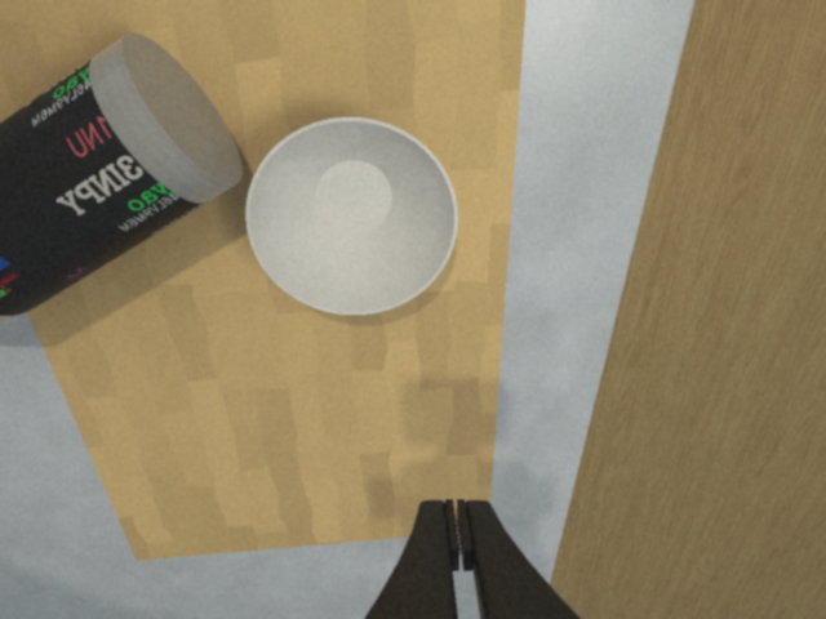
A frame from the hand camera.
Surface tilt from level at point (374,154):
50 deg
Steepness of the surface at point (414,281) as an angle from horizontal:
60 deg
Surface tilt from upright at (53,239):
72 deg
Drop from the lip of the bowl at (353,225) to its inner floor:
3.5 centimeters
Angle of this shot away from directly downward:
31 deg
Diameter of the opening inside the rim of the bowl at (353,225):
8.8 centimeters
